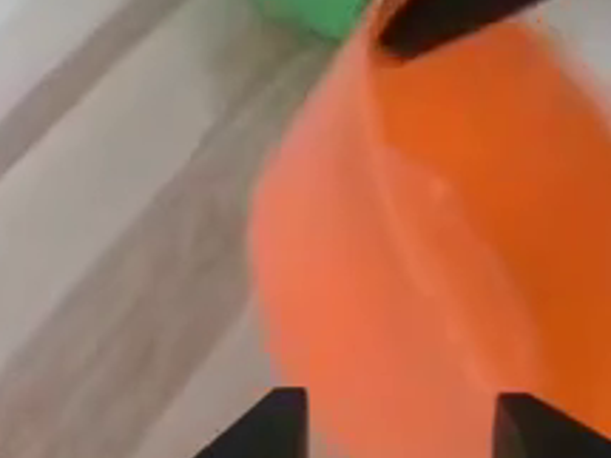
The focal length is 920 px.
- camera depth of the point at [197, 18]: 362 millimetres.
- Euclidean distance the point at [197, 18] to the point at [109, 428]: 168 millimetres.
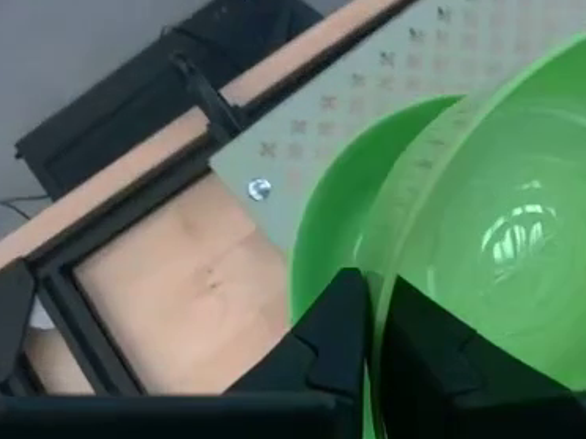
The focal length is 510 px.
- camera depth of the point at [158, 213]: 344 millimetres.
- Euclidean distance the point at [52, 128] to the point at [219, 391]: 537 millimetres.
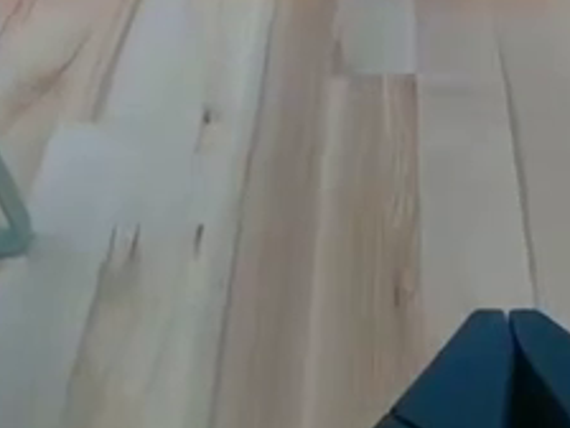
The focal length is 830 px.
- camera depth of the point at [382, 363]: 303 millimetres.
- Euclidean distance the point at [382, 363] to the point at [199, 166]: 137 millimetres.
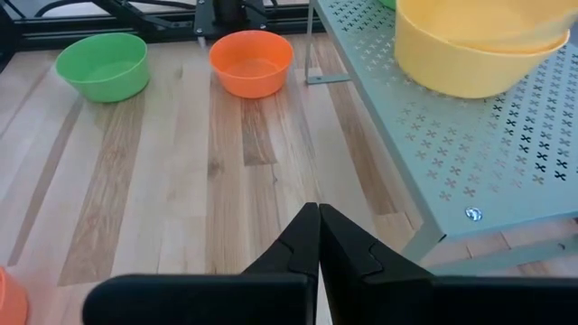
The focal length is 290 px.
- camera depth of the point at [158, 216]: 313 millimetres.
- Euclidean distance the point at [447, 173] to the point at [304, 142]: 215 millimetres.
